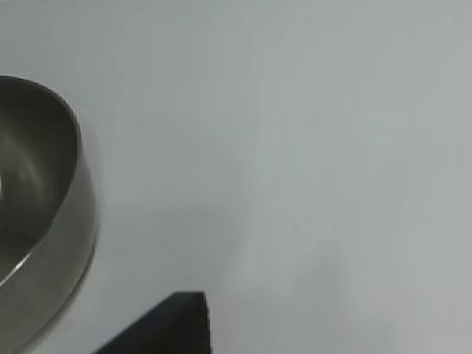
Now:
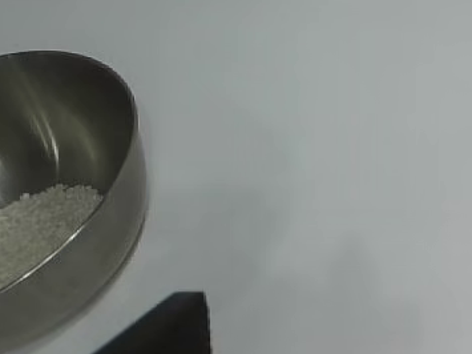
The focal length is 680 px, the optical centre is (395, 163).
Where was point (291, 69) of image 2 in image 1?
[241, 82]
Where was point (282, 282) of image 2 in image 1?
[244, 298]
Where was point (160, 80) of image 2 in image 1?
[105, 99]
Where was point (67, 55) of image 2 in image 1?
[4, 77]
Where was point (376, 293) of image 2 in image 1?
[341, 302]
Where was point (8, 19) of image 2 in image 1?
out of view
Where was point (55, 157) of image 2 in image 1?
out of view
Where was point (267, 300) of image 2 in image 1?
[229, 317]
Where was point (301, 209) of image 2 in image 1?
[259, 222]
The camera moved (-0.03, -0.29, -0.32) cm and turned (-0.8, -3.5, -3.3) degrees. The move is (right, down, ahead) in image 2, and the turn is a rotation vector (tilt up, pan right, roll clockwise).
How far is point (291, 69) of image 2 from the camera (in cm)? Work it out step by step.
In image 1: (241, 82)
Lens distortion: small
With the camera's turn undone = (241, 82) rotated by (0.8, 3.5, 3.3) degrees = (289, 66)
Parallax in y = 66 - 69 = -3 px, too small to triangulate
Depth: about 54.9 cm
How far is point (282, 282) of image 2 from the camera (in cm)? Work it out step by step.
In image 1: (244, 298)
Lens distortion: small
With the camera's turn undone = (244, 298) rotated by (0.8, 3.5, 3.3) degrees = (280, 279)
Parallax in y = 279 - 282 = -3 px, too small to triangulate
Depth: about 40.3 cm
